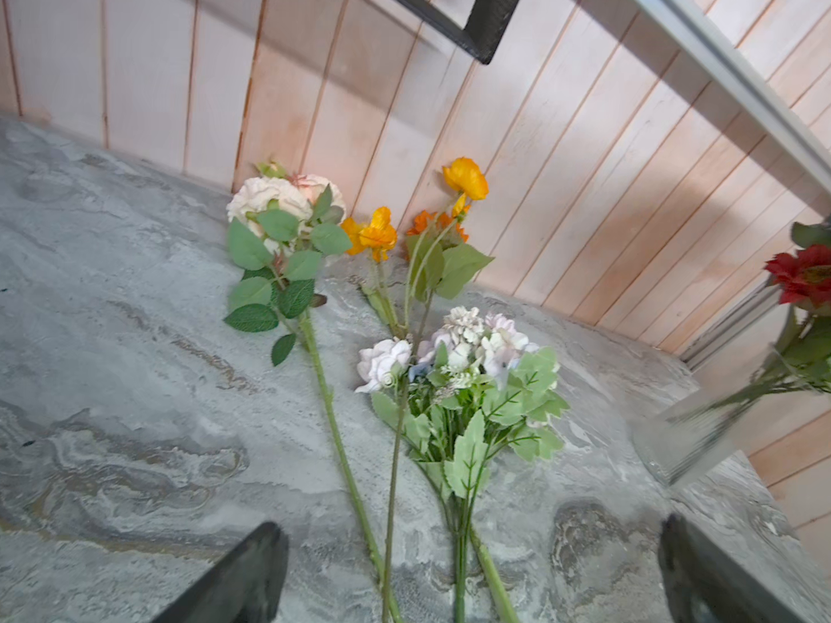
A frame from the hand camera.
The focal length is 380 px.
Query: If the gripper moves 500 millimetres straight forward, do its fingertips overshoot the position level with the red bloom at x=825, y=278? Answer yes or no.
Result: Yes.
Query: Imagine someone sliding the green stem at x=303, y=321 over to the red bloom at x=825, y=278. Right or left, in the image?
Result: Right.
